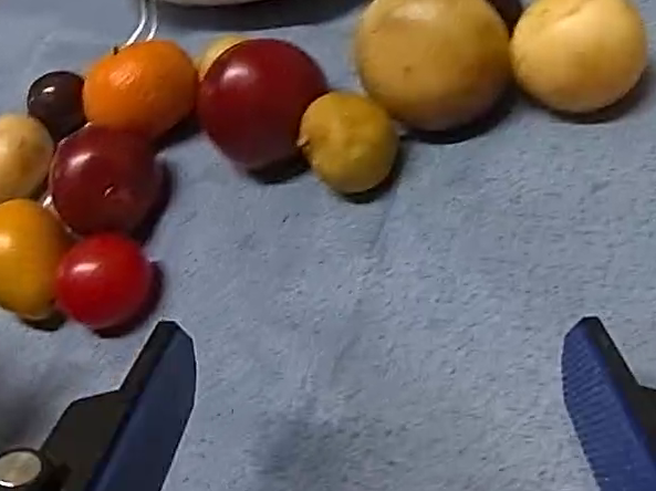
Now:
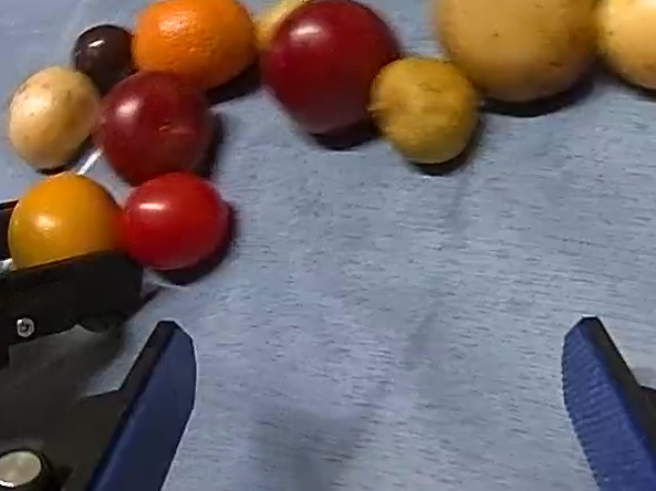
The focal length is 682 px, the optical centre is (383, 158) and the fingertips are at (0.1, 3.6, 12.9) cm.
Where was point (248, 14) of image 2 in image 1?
[189, 60]
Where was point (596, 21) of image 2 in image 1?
[509, 49]
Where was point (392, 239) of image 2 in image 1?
[321, 266]
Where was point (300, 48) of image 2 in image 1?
[229, 89]
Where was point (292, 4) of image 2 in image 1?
[225, 47]
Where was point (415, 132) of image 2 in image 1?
[337, 164]
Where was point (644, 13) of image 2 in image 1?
[549, 40]
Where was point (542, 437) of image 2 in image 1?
[458, 444]
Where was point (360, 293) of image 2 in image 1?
[292, 319]
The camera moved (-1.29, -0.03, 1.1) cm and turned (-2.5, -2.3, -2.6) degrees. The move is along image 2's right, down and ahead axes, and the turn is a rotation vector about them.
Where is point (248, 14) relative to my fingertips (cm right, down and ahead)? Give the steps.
In image 1: (189, 60)
Lens distortion: too large to triangulate
Estimated depth ≈ 23.1 cm
Right of the camera ≈ -4.7 cm
Down from the camera ≈ -5.0 cm
Offset = (right, down, depth) − fingertips = (-4.7, -5.0, 23.1) − (0.1, 3.6, 12.9) = (-4.8, -8.6, 10.2) cm
Is that point where the fingertips would close? no
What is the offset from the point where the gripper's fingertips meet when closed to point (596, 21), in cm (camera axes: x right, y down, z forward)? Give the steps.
In image 1: (509, 49)
Lens distortion: too large to triangulate
Estimated depth ≈ 17.4 cm
Right of the camera ≈ 5.7 cm
Down from the camera ≈ -3.7 cm
Offset = (right, down, depth) − fingertips = (5.7, -3.7, 17.4) − (0.1, 3.6, 12.9) = (5.6, -7.3, 4.5) cm
Is that point where the fingertips would close? no
